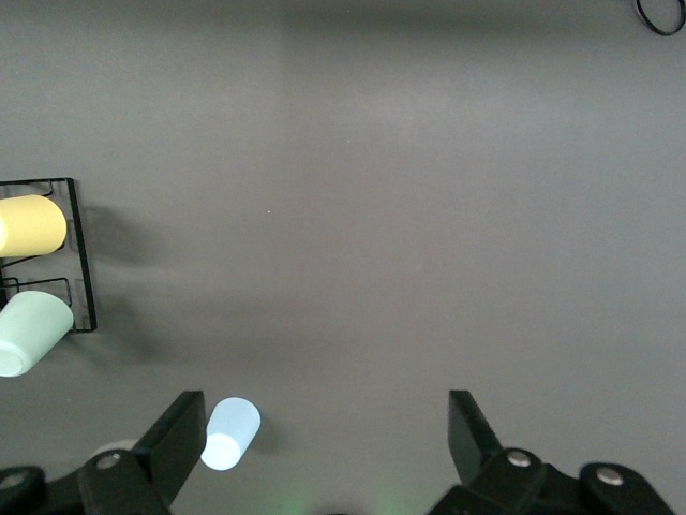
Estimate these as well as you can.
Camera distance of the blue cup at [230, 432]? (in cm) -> 57.3
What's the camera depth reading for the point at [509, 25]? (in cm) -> 53.3
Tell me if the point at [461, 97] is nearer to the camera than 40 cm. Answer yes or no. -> no
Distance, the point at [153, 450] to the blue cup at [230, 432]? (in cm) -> 50.6
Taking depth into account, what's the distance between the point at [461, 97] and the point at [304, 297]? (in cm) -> 35.1
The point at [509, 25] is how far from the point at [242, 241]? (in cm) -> 45.9
